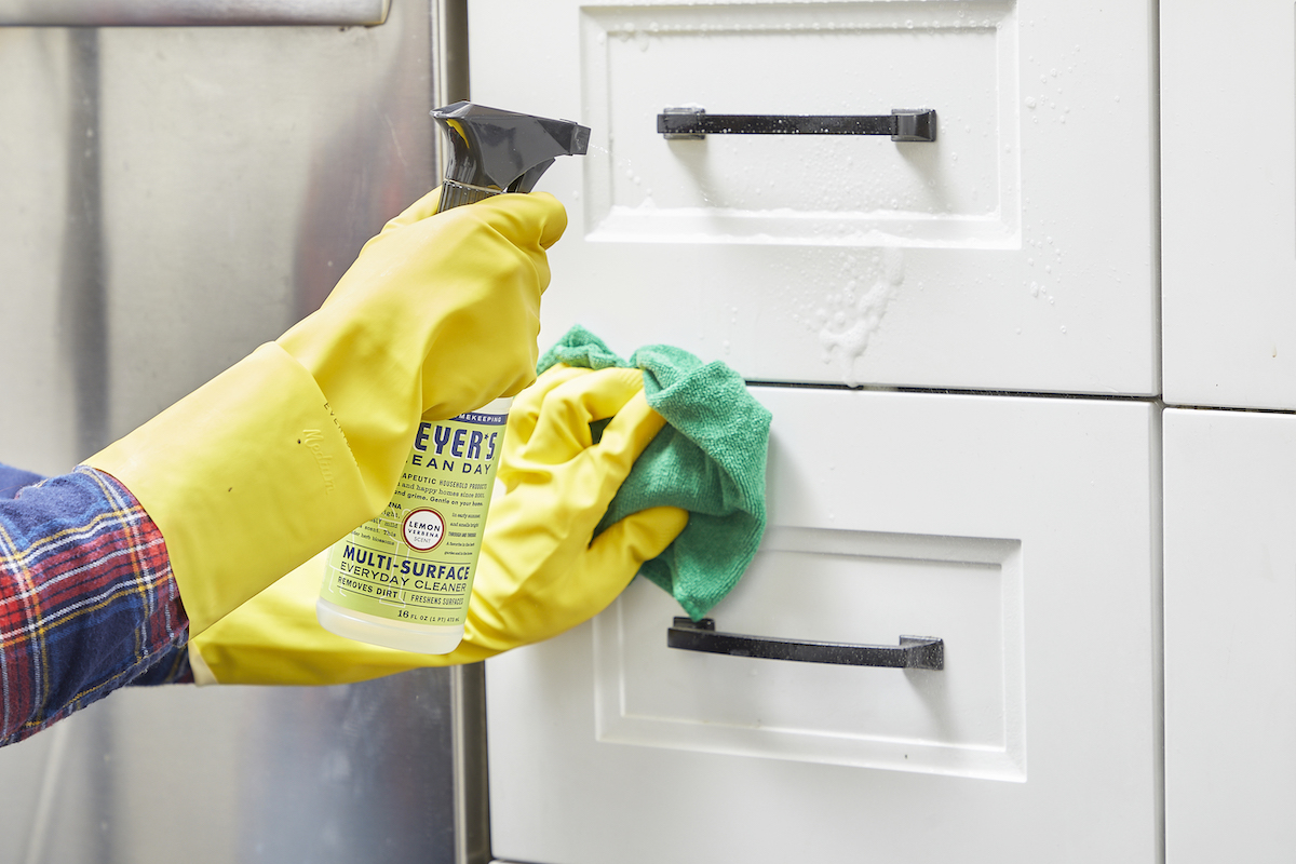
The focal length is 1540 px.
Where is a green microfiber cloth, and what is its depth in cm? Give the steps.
Location: (689, 466)
Endpoints: (650, 346), (728, 590)
Span in the image = √((728 − 650)² + (590 − 346)²) = 256 px
Actual span ≈ 13.1 cm
Distance = focal length × actual span / span in the image = 1540 × 13.1 / 256 = 78.8 cm
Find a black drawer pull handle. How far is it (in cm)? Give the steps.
Location: (797, 123)
Endpoints: (657, 123), (934, 125)
Span in the image = √((934 − 657)² + (125 − 123)²) = 277 px
Actual span ≈ 14.1 cm
Distance = focal length × actual span / span in the image = 1540 × 14.1 / 277 = 78.4 cm
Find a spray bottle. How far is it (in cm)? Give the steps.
Location: (443, 456)
Endpoints: (393, 647), (517, 115)
Span in the image = √((517 − 393)² + (647 − 115)²) = 546 px
Actual span ≈ 24.0 cm
Distance = focal length × actual span / span in the image = 1540 × 24.0 / 546 = 67.7 cm
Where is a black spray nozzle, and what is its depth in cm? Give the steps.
Location: (500, 150)
Endpoints: (449, 160), (589, 135)
Span in the image = √((589 − 449)² + (160 − 135)²) = 142 px
Actual span ≈ 6.1 cm
Distance = focal length × actual span / span in the image = 1540 × 6.1 / 142 = 66.2 cm
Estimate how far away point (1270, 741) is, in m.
0.746
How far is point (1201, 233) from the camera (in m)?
0.733
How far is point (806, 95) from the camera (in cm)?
78.7
